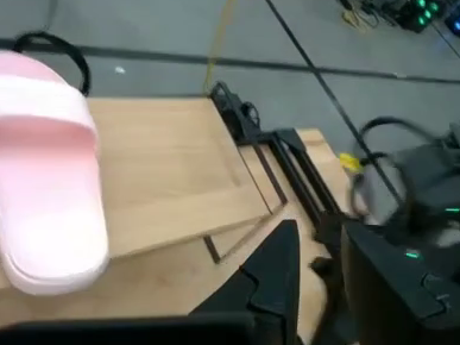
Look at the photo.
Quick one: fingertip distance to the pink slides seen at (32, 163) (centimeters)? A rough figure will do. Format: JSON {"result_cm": 32}
